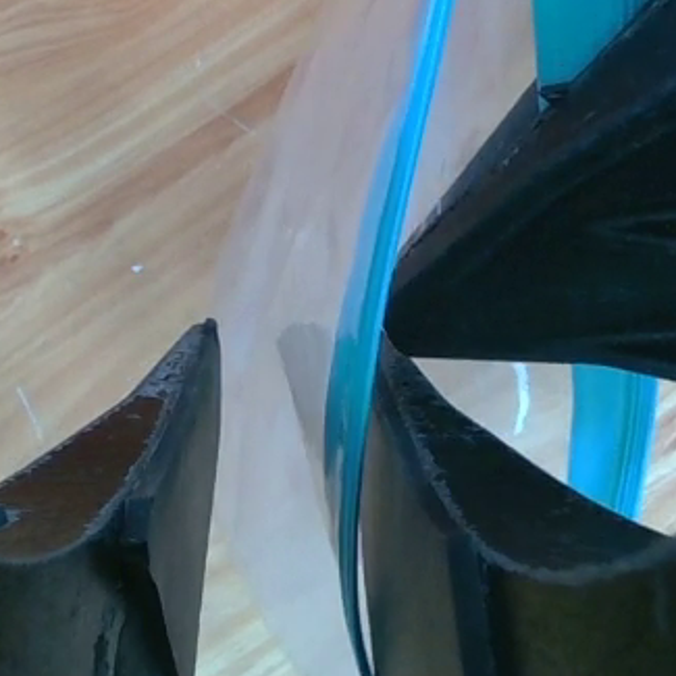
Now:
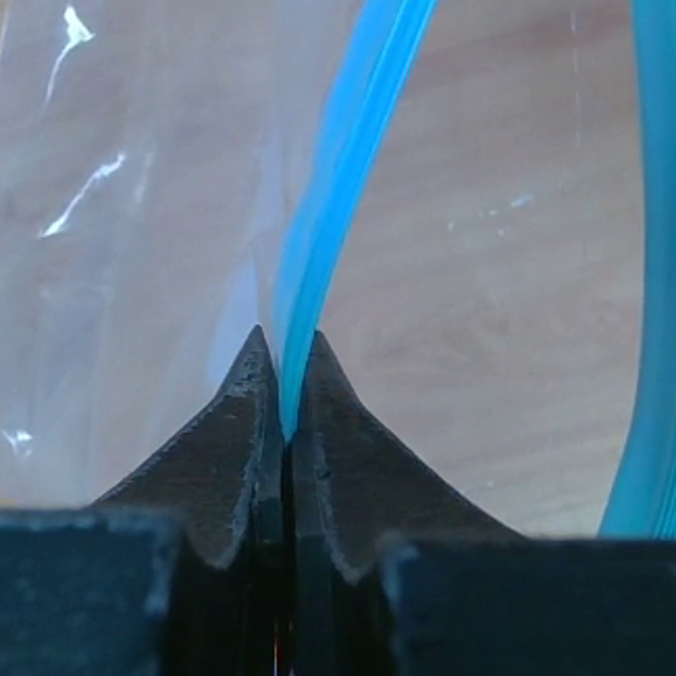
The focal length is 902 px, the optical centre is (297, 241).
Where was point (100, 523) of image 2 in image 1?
on the gripper
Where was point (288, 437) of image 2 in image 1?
on the gripper
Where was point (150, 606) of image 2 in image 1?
on the gripper
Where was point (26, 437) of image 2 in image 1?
out of view
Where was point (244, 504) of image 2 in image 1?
on the gripper
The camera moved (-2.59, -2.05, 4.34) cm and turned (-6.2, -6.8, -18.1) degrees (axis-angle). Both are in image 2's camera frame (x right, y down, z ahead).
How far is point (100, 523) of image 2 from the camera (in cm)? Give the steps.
In image 1: it moves with the camera, so can't triangulate
Depth by eye: about 3.5 cm
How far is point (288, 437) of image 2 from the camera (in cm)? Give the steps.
In image 1: it moves with the camera, so can't triangulate
Depth by eye: about 10.1 cm
